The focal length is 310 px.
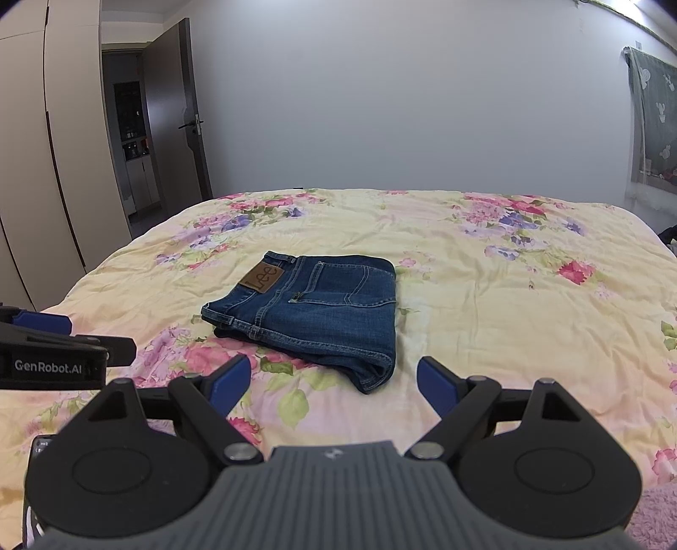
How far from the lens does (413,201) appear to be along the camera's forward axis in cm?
94.5

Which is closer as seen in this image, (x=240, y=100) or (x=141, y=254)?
(x=141, y=254)

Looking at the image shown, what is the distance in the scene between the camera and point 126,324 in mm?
464

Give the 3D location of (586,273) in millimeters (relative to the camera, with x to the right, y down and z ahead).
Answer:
(501, -23, 485)

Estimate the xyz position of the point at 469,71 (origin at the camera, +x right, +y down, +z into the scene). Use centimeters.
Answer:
(82.9, -132.3, 150.1)

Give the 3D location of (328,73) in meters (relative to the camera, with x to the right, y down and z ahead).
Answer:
(-0.045, -1.404, 1.769)

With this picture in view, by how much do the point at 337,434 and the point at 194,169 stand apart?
241.4cm

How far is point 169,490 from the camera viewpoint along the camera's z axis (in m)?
0.04

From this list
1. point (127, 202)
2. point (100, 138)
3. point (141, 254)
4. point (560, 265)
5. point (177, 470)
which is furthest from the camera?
point (127, 202)

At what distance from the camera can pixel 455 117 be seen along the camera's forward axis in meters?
1.68

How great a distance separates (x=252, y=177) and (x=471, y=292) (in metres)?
2.22

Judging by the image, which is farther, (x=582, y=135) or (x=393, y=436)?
(x=582, y=135)

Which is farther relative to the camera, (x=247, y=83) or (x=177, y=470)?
(x=247, y=83)

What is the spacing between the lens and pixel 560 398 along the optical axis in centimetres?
6.7

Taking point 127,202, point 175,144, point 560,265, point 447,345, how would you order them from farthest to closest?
point 127,202, point 175,144, point 560,265, point 447,345

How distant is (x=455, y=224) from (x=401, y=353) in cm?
48.3

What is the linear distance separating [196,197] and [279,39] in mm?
1394

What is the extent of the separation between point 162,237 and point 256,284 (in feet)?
1.66

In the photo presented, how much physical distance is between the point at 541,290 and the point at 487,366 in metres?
0.23

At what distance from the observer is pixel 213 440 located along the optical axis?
0.06m

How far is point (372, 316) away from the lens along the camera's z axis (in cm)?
41.6

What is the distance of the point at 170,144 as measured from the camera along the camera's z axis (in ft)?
7.13

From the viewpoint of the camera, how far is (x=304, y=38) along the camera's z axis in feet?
5.49
